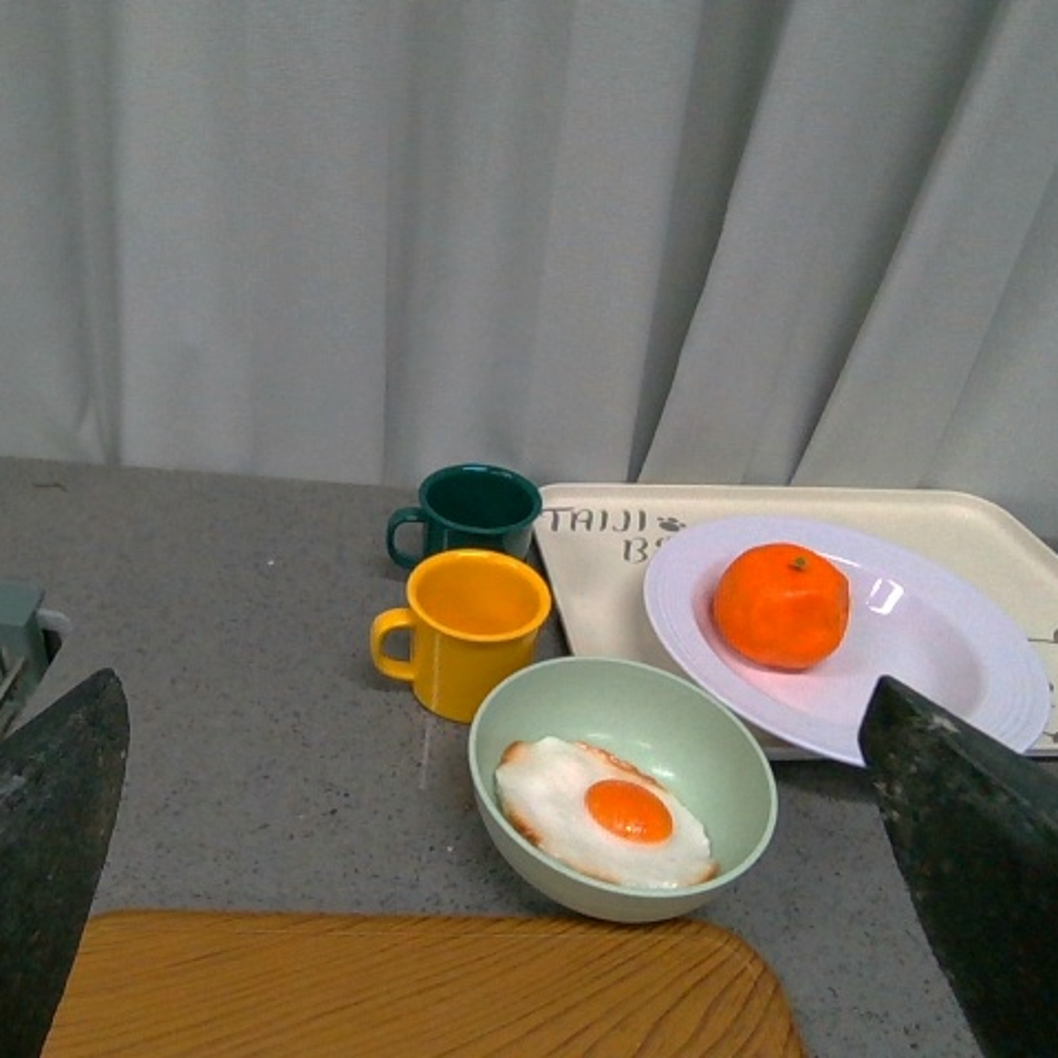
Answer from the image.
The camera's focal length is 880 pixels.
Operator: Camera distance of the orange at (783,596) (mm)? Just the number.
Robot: 493
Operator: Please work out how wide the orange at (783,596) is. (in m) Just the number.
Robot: 0.073
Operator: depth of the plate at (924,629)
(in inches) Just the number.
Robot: 22.0
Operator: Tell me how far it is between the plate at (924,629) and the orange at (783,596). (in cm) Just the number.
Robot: 13.9
